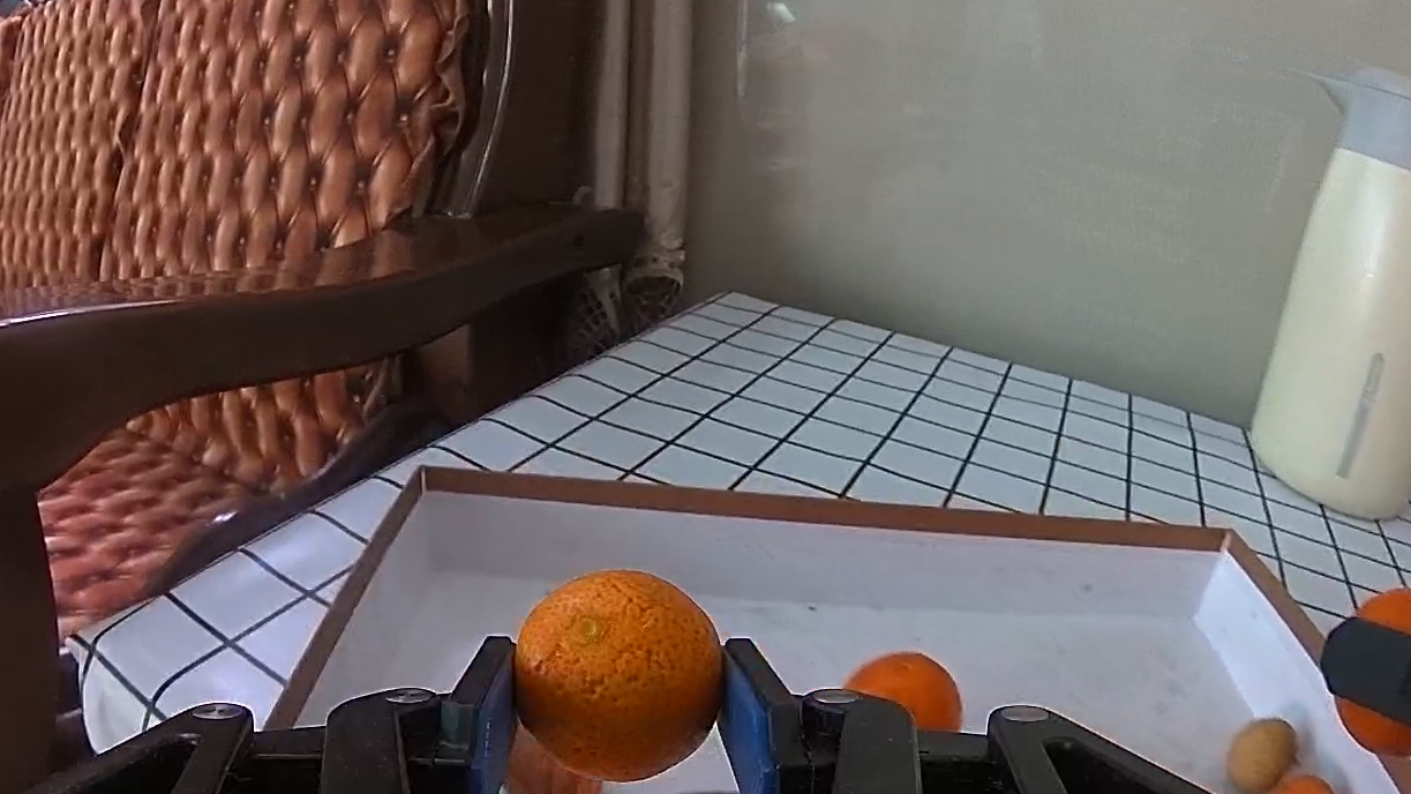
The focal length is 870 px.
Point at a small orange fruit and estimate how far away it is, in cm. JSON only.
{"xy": [617, 672], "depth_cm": 13.1}
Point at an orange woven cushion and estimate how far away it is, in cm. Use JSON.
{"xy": [117, 516], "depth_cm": 62.3}
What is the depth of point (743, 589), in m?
0.319
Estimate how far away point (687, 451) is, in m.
0.444
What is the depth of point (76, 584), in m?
0.502
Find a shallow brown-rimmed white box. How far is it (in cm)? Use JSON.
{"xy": [1155, 635], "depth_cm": 29.8}
